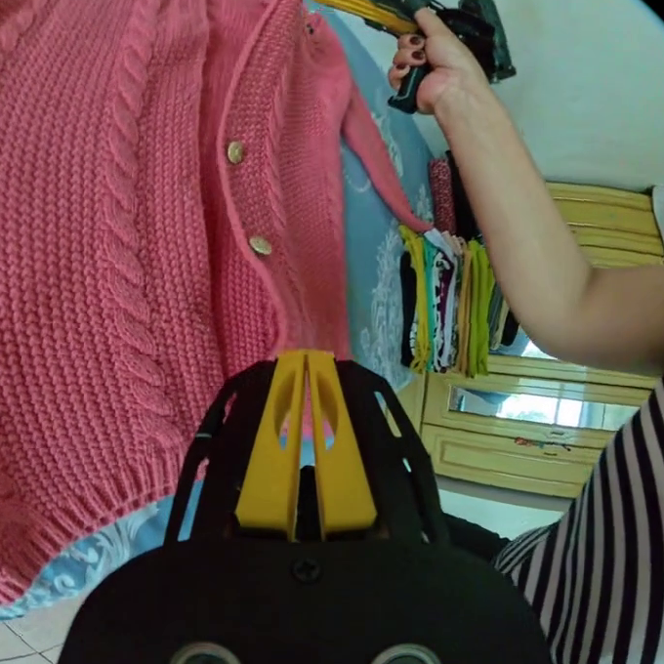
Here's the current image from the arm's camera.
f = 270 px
<question>How far off is pixel <216, 142> from whoever took this picture?</question>
<answer>19.7 centimeters.</answer>
<question>Please determine how far apart pixel <358, 309> and pixel <116, 235> are.</question>
<answer>37.7 centimeters.</answer>
<question>Between pixel <105, 544> and pixel <112, 215>, how far is it?</question>
<answer>24.2 centimeters.</answer>
<question>Kindly provide the distance between pixel <216, 142> and pixel <459, 407>.</question>
<answer>187.5 centimeters.</answer>
